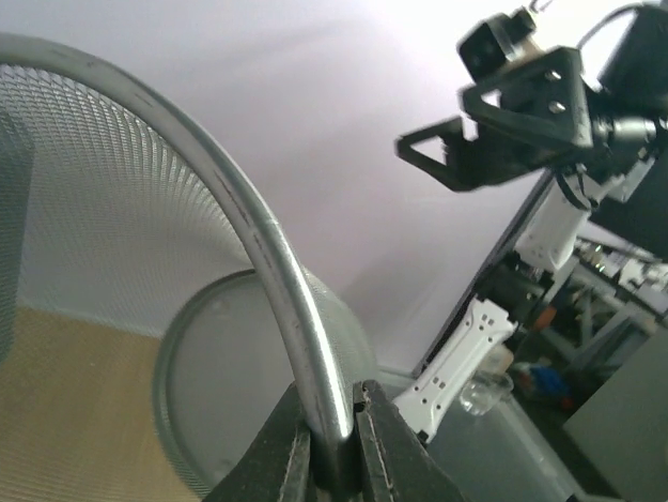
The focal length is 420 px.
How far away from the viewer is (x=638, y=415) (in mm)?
1898

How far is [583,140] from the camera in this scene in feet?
0.901

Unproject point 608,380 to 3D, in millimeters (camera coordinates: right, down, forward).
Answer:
(1455, 685, 2195)

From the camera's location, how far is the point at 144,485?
1.548ft

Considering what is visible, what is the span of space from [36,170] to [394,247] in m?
0.667

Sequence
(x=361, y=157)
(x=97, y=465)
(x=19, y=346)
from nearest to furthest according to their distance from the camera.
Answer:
(x=97, y=465), (x=19, y=346), (x=361, y=157)

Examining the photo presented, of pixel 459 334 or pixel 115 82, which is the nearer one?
pixel 115 82

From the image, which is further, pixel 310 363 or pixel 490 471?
pixel 490 471

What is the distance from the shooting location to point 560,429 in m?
2.200

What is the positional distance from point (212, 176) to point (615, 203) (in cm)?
48.5

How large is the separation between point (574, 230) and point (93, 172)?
1.664ft

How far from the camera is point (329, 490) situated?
0.070 m

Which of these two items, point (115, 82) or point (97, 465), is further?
point (97, 465)

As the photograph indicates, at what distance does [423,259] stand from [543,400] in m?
2.121

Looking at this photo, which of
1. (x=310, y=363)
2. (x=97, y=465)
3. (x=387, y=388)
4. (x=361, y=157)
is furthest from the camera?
(x=387, y=388)

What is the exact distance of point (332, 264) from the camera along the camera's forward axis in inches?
30.39

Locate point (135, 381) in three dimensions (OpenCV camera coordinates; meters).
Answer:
(-0.285, 0.187, 0.594)

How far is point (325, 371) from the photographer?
0.074m

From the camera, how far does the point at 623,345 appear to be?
232.5cm

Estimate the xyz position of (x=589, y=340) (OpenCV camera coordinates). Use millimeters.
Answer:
(1554, 546, 2527)

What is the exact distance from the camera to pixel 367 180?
2.350 feet

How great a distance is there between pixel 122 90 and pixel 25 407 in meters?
0.551

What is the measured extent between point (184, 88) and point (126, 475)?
50.4 centimetres
